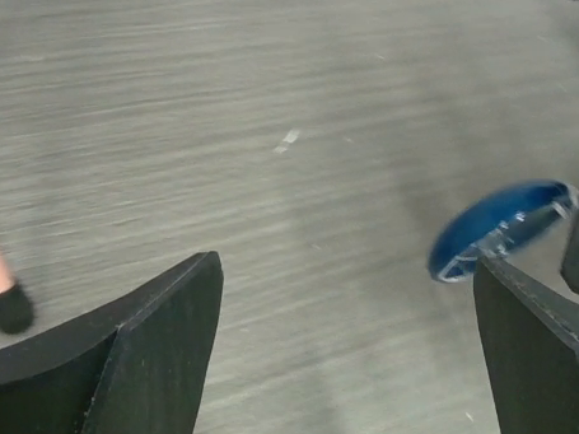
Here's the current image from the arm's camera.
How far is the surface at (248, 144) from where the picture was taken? The depth is 366 mm.
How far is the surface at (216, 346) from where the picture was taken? The depth is 299 mm.
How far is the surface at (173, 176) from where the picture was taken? The depth is 349 mm.
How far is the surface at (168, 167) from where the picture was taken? The depth is 352 mm.
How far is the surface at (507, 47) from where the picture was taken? The depth is 440 mm.
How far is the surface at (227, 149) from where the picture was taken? The depth is 362 mm.
